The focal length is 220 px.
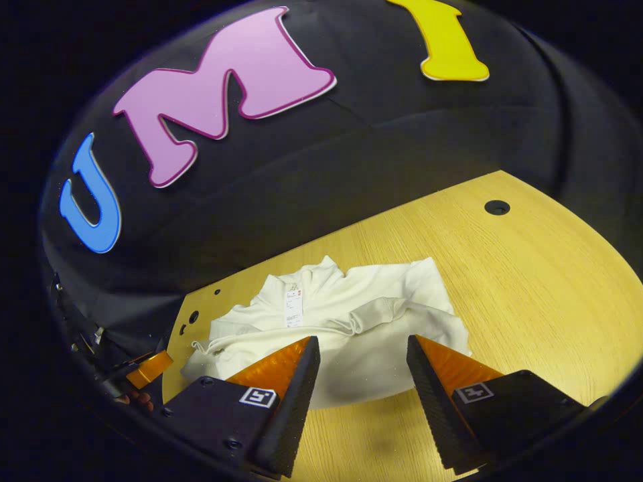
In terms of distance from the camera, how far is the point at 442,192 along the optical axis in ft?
1.442

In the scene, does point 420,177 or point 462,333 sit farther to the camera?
point 420,177

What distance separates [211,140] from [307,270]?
0.329m

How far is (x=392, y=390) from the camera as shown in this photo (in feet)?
0.577

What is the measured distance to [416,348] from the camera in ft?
0.366

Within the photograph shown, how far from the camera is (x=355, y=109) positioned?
0.292 m

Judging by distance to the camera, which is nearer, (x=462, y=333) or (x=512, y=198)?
(x=462, y=333)

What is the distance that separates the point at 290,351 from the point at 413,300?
19.5 cm

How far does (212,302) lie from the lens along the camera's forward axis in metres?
0.555

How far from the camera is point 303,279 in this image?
0.416 m

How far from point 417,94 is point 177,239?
593 millimetres

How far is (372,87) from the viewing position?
261mm

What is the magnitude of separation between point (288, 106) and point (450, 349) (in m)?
0.387

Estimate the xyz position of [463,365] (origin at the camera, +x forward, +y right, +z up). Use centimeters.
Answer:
(7.7, 7.3, -7.7)

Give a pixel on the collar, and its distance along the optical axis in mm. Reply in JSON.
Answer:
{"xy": [278, 288], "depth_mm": 430}

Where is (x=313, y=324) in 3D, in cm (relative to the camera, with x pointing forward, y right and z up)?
(33.3, -1.6, -15.6)

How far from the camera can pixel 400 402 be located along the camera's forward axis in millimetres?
169

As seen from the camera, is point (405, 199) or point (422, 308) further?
point (405, 199)
